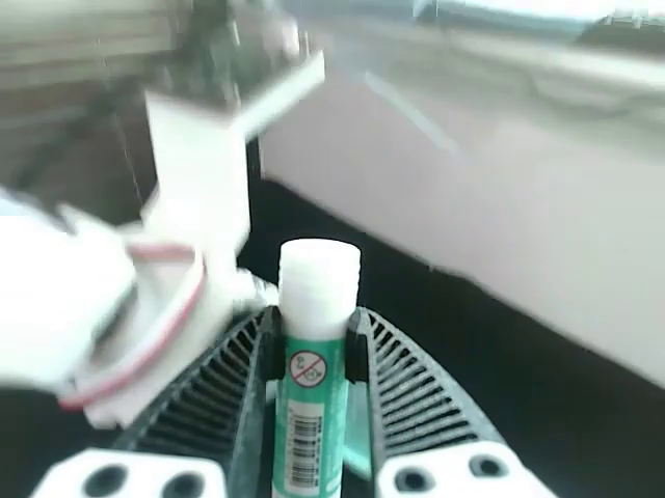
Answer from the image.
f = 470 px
Is the spot at pixel (x=4, y=150) more remote from the camera than the glue stick at (x=311, y=359)? yes
Is the spot at pixel (x=647, y=222) more remote from the camera than the spot at pixel (x=275, y=261)? no
Is the spot at pixel (x=512, y=363) more remote from the camera than the spot at pixel (x=311, y=473)? yes
Is the spot at pixel (x=314, y=413) more remote from the camera than the spot at pixel (x=627, y=161)? no
